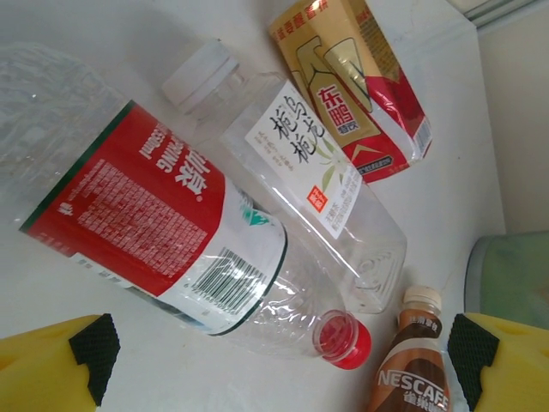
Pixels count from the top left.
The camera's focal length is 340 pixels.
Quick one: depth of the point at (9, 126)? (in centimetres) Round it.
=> 10 cm
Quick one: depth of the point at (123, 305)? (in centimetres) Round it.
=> 16 cm
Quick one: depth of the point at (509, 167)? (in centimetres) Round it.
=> 58 cm
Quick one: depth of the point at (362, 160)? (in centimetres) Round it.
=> 26 cm
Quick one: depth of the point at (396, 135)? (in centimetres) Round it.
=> 24 cm
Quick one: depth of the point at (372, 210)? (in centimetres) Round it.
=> 22 cm
